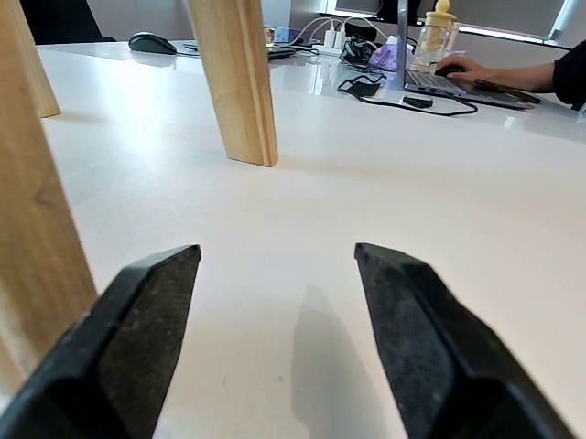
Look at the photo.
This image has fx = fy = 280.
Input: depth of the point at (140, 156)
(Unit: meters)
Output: 0.220 meters
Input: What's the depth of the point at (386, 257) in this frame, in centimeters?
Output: 8.1 centimeters
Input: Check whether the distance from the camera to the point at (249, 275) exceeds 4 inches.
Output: yes
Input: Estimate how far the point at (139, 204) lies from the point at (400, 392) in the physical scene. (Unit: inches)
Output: 6.6 inches
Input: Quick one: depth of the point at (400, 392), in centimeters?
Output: 6.9 centimeters
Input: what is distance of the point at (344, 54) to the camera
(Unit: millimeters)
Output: 869 millimeters
